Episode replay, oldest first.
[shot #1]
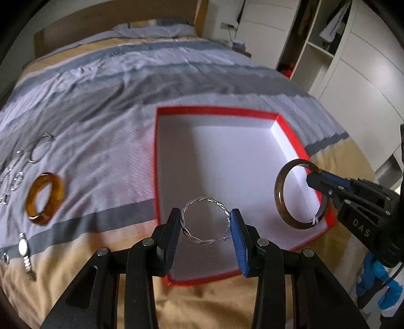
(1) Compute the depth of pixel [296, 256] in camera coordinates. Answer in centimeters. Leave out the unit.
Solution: 6.7
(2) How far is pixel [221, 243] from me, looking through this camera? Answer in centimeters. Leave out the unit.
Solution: 15.1
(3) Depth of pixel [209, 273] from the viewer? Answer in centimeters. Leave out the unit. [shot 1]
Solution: 13.1
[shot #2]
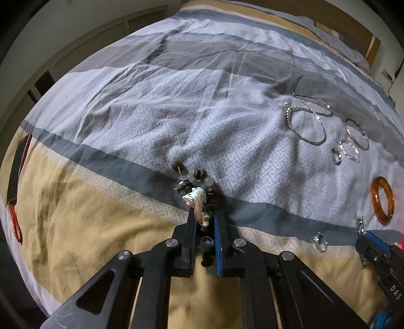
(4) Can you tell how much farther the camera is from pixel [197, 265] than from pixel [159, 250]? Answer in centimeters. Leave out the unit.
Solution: 3.6
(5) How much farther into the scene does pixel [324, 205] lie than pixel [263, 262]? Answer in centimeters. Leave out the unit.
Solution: 6.1
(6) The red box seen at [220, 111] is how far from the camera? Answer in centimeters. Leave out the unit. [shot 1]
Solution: 21.6
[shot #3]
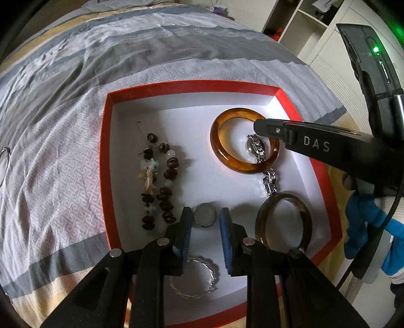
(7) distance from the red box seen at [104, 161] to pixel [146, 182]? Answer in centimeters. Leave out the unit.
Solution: 3.8
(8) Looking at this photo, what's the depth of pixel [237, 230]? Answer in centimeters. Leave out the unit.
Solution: 8.9
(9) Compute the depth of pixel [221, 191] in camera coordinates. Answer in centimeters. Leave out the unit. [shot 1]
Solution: 18.5
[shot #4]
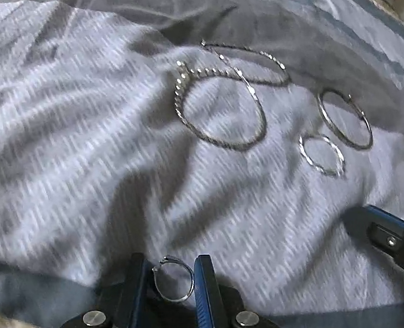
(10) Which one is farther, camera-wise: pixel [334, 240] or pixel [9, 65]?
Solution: pixel [334, 240]
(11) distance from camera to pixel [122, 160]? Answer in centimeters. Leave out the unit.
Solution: 12.7
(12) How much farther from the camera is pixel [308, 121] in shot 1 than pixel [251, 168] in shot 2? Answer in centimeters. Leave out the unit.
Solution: 19.3
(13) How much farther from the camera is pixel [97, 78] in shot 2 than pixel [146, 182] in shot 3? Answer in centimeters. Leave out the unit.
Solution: 9.0
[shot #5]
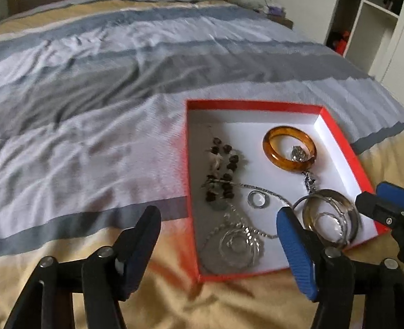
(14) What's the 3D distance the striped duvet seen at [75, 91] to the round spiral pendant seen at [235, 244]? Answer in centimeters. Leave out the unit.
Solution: 36.5
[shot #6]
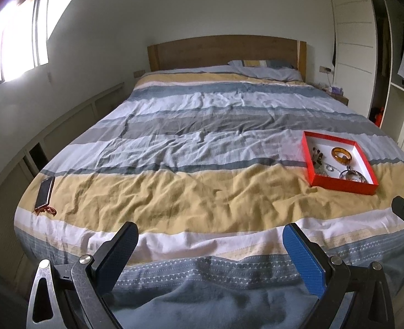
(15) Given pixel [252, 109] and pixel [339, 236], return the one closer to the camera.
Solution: pixel [339, 236]
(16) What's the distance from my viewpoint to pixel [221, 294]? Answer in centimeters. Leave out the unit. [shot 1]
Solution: 11.6
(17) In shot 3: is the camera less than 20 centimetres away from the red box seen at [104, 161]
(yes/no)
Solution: Yes.
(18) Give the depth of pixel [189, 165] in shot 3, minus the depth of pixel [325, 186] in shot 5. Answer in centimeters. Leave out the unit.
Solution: -9.3
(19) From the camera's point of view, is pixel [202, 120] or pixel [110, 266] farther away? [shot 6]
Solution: pixel [202, 120]
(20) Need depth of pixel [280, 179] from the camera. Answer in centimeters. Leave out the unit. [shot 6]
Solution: 33.9
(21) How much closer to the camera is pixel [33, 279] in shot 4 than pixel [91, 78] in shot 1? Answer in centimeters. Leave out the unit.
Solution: 22.6
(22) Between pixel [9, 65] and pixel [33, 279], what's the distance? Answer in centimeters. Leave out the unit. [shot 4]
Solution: 12.6
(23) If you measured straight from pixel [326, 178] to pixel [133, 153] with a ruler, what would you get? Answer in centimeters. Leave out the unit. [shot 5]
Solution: 24.5
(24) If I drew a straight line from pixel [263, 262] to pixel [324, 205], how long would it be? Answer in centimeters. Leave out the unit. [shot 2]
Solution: 11.2
